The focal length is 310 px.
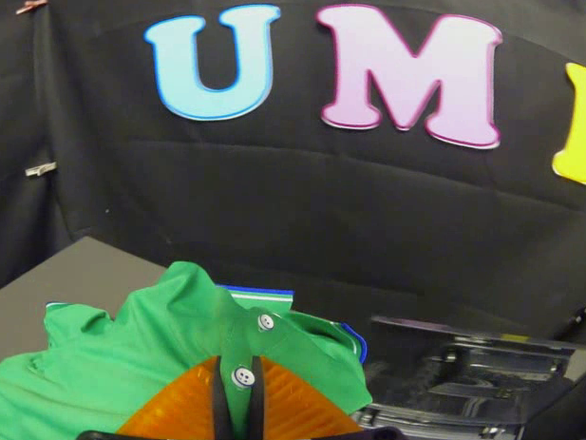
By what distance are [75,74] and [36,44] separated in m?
0.258

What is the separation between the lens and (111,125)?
74.4 centimetres

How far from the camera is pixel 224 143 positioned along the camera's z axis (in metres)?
0.711

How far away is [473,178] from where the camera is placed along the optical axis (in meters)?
0.606

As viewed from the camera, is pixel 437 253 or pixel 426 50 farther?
pixel 437 253

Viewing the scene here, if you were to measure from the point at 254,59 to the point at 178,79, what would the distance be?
0.203 meters

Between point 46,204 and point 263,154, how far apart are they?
82.2cm

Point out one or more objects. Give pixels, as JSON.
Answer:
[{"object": "green shirt", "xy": [102, 372]}]

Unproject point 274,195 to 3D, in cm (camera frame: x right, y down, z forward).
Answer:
(-4.6, -7.1, 76.1)

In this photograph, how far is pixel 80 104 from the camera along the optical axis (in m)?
0.714

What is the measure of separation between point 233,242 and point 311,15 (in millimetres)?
716

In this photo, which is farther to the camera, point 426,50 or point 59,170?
point 59,170

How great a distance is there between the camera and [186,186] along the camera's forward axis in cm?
80.6

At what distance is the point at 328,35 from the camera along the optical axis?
52.4 cm

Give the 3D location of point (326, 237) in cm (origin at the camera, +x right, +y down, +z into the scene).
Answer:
(8.7, 5.0, 78.9)

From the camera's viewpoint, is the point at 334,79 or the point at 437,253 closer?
the point at 334,79

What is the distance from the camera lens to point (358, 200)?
71.5cm

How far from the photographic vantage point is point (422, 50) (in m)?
0.493
